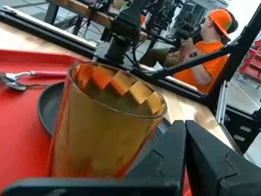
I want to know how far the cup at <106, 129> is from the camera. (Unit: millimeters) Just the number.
182
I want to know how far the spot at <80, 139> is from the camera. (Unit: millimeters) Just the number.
190
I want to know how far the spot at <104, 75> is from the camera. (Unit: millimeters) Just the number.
233
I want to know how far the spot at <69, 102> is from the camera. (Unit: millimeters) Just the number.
191
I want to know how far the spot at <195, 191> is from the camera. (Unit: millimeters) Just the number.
82
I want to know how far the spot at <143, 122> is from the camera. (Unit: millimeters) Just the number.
184
